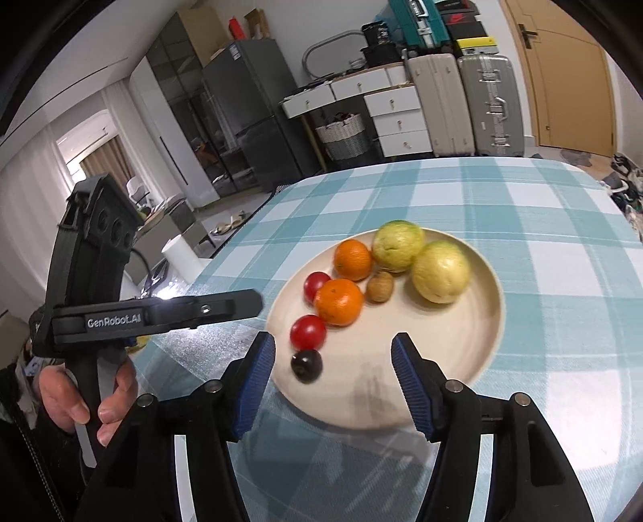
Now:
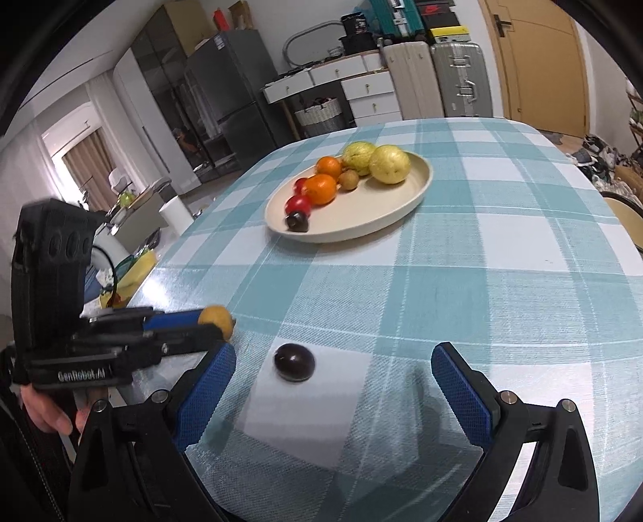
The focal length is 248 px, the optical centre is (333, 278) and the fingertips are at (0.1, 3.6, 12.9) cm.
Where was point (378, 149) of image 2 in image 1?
[427, 250]
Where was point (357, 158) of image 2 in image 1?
[395, 253]
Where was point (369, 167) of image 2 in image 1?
[412, 272]
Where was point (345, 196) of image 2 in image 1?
[374, 311]
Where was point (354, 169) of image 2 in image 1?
[390, 271]
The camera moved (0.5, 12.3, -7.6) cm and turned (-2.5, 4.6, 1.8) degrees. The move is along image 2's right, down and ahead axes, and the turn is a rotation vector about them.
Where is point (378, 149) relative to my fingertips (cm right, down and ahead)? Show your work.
Match in image 1: (427, 250)
Lens distortion: too large to triangulate
Depth by eye ≈ 26.4 cm
Right of the camera ≈ 5.4 cm
Down from the camera ≈ -15.3 cm
Offset = (right, down, depth) - fingertips = (5.4, -15.3, 26.4) - (0.1, 3.6, 12.9) = (5.3, -18.9, 13.5) cm
Is that point where the fingertips would close? no
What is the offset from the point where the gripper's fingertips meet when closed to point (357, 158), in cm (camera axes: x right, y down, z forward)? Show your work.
Match in image 1: (395, 253)
Lens distortion: too large to triangulate
Depth by eye ≈ 29.5 cm
Right of the camera ≈ 3.2 cm
Down from the camera ≈ -15.7 cm
Offset = (right, down, depth) - fingertips = (3.2, -15.7, 29.5) - (0.1, 3.6, 12.9) = (3.1, -19.3, 16.6) cm
Is that point where the fingertips would close? no
